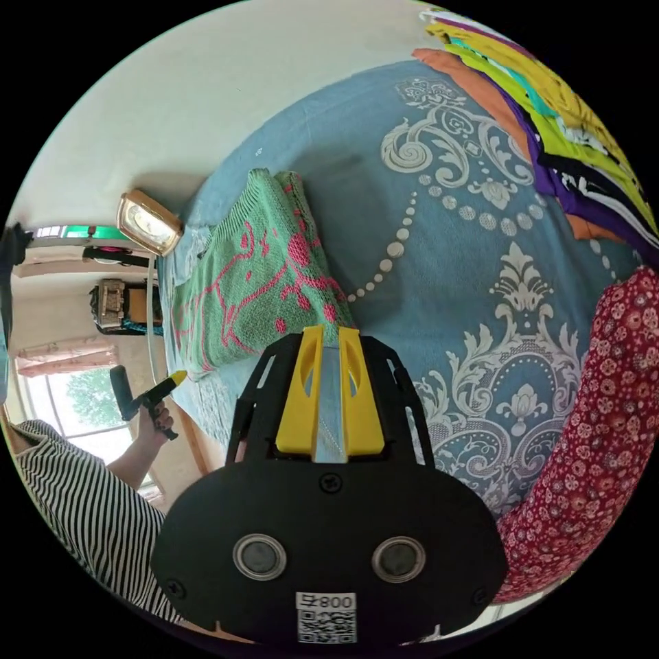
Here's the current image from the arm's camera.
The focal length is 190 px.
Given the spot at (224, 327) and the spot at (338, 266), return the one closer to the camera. The spot at (338, 266)
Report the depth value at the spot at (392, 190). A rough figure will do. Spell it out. Two hundred thirteen millimetres
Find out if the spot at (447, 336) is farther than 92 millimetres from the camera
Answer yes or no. Yes
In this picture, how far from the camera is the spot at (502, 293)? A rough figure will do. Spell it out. One hundred fifty-eight millimetres
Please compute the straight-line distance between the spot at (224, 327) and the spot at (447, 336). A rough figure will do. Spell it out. Three hundred sixty-three millimetres
